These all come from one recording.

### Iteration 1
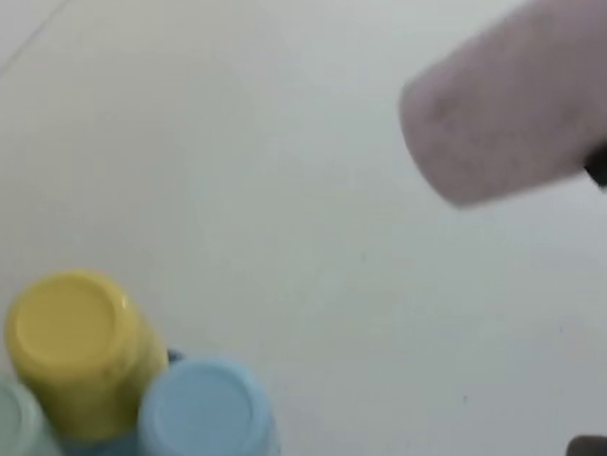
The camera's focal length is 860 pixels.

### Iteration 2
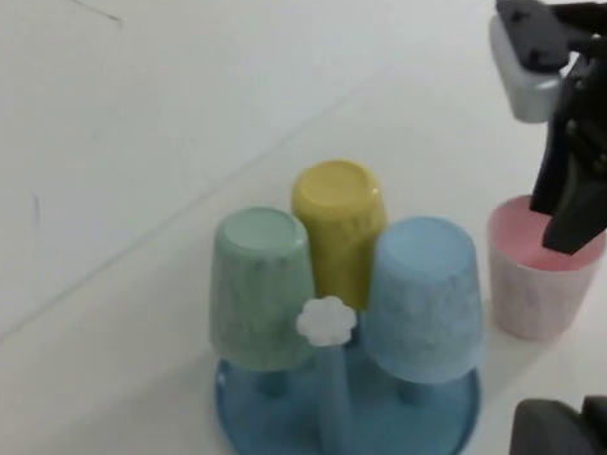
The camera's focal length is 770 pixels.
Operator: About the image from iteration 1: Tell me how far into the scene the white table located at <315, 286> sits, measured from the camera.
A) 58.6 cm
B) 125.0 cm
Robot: A) 58.6 cm
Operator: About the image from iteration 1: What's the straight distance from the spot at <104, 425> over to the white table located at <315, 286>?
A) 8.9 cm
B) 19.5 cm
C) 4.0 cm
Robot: B) 19.5 cm
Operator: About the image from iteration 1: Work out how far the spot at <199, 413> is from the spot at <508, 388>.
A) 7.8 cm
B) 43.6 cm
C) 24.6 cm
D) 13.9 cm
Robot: C) 24.6 cm
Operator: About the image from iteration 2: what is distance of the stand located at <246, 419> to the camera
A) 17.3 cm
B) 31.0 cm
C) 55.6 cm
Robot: C) 55.6 cm
